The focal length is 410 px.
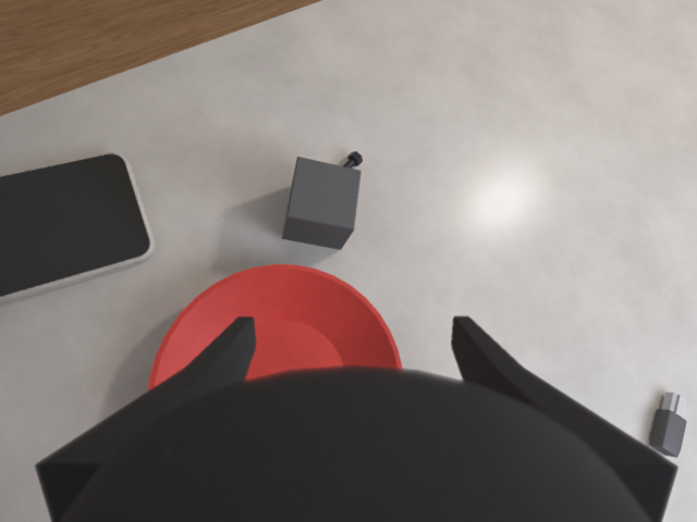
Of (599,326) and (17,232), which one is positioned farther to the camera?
(599,326)

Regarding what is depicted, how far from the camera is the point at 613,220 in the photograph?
0.349 metres

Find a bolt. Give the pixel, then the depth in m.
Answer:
(353,160), 0.300 m

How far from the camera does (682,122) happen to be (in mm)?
403

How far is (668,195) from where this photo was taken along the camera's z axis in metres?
0.371

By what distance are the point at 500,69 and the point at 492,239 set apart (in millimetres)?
167

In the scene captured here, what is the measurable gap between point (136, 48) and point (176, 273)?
3.770 ft

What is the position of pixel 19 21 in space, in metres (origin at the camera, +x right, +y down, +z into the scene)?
(-0.858, -0.626, 1.071)

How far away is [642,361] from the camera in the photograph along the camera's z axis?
315mm

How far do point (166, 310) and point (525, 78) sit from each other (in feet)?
1.168

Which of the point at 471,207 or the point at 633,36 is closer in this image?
the point at 471,207

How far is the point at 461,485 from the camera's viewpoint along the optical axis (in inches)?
1.27

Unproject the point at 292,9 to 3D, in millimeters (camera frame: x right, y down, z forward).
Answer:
(-175, -785, 1279)

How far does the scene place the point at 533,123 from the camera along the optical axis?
1.179 feet

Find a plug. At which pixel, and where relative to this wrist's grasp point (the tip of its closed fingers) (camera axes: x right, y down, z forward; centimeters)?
[669,425], offset (22.6, 9.2, 14.6)

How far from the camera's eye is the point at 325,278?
0.836 ft

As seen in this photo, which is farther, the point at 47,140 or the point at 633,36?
the point at 633,36

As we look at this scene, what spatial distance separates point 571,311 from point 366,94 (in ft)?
0.763

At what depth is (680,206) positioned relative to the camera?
371mm

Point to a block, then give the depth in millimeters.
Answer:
[321,203], 248 millimeters
